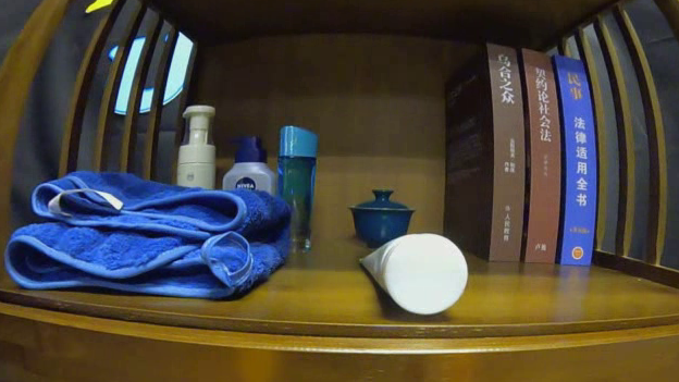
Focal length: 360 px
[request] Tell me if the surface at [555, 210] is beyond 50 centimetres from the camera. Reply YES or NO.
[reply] NO
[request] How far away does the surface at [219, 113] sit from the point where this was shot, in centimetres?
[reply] Looks like 50.4 centimetres.
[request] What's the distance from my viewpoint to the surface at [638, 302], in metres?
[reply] Approximately 0.156 metres.
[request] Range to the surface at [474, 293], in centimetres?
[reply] The surface at [474, 293] sits about 18.6 centimetres away.
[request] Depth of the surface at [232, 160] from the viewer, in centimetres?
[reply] Roughly 49.5 centimetres from the viewpoint.
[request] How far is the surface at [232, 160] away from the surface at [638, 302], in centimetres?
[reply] The distance is about 49.5 centimetres.
